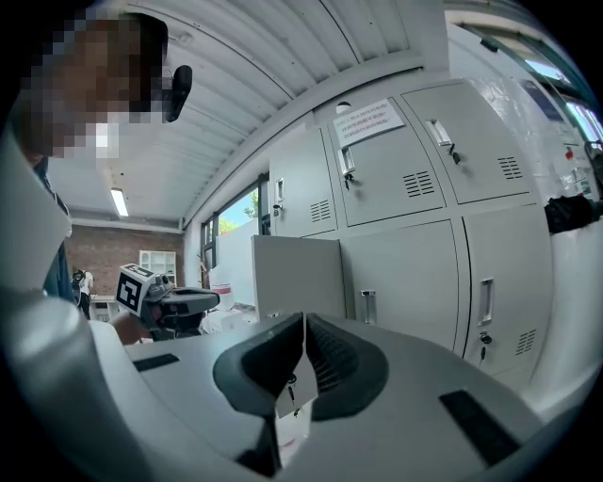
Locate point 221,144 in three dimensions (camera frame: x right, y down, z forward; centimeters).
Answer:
(-111.6, -133.9, 156.4)

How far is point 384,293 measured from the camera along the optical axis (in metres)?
0.33

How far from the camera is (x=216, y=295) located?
0.767 feet

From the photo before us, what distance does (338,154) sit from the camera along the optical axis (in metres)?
0.43

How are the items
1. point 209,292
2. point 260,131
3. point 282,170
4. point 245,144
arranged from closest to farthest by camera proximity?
point 209,292 → point 282,170 → point 260,131 → point 245,144

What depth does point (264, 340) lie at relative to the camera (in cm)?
6.0

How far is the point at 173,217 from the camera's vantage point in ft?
10.74

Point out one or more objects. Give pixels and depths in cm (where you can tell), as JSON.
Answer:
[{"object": "flat pale panel", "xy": [297, 274]}, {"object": "paper notice", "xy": [367, 118], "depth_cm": 37.2}]

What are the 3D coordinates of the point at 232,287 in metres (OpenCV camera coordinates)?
(-0.792, 0.504, 1.447)

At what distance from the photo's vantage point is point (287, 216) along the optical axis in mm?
546

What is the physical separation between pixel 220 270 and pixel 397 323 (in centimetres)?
156.5

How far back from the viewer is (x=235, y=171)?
1.85 m

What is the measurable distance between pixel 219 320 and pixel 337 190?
61.08 inches

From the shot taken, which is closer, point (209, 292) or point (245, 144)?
point (209, 292)

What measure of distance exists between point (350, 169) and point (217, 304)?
491 mm

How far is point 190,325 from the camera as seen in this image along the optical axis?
0.735 feet

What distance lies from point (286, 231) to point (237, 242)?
196.2 centimetres

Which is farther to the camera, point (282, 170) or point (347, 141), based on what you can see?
point (282, 170)
